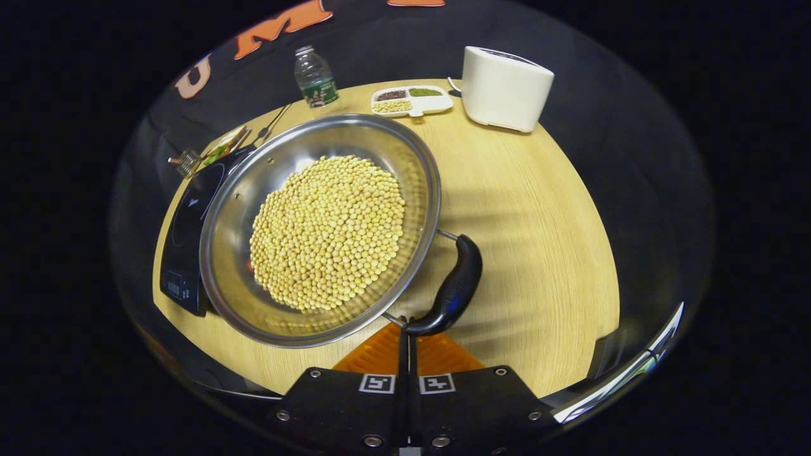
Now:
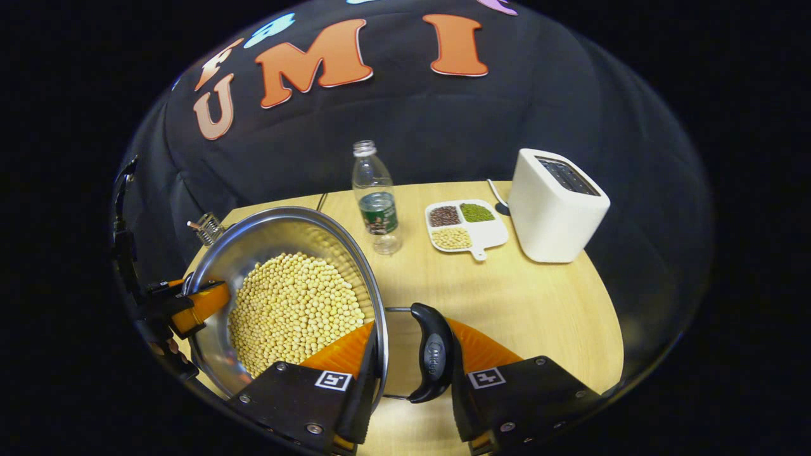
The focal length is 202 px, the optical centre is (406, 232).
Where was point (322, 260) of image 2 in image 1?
hidden
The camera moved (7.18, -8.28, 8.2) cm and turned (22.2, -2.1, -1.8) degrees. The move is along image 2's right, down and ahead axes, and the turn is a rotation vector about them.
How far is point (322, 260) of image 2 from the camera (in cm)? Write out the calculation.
Same point in image 1: hidden, so can't triangulate
Depth by eye ~ 21.0 cm
